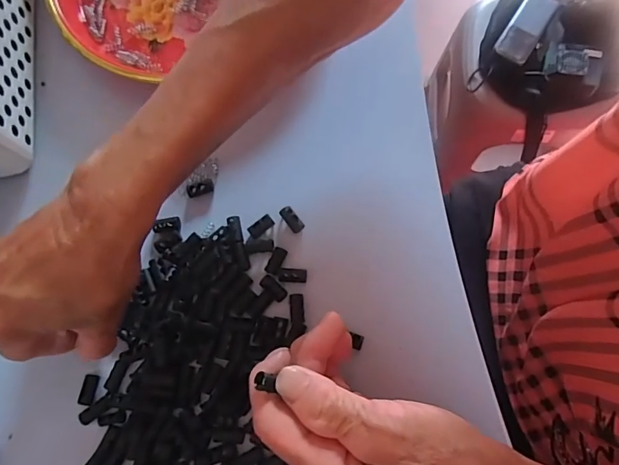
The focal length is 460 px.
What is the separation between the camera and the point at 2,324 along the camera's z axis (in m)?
0.222

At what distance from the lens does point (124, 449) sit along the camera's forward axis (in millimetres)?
277

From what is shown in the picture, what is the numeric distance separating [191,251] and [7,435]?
16.3 centimetres

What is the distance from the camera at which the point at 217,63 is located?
0.216 m

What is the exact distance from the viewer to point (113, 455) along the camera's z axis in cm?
27.7

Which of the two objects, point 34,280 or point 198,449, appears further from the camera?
point 198,449

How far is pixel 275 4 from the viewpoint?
8.30 inches

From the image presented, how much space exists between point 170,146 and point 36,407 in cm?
20.4

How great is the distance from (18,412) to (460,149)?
846mm

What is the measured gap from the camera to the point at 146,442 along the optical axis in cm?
27.4

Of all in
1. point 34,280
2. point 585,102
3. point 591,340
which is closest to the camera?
point 34,280

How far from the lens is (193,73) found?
0.218 metres

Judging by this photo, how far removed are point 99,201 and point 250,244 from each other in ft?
0.362

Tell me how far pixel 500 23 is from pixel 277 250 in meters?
0.648

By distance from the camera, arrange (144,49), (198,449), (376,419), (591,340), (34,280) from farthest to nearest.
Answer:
(144,49), (591,340), (198,449), (34,280), (376,419)

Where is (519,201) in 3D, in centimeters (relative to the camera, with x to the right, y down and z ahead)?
(18.2, -2.6, 39.4)

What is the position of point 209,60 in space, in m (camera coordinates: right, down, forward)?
(-0.048, -0.082, 0.218)

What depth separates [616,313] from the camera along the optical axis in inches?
10.29

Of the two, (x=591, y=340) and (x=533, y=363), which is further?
(x=533, y=363)

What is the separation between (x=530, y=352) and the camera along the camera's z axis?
35.2 centimetres

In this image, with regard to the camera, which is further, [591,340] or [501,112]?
[501,112]

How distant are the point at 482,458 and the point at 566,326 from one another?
0.163 m

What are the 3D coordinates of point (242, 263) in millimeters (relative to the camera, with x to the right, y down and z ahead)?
(-44, 21, 302)
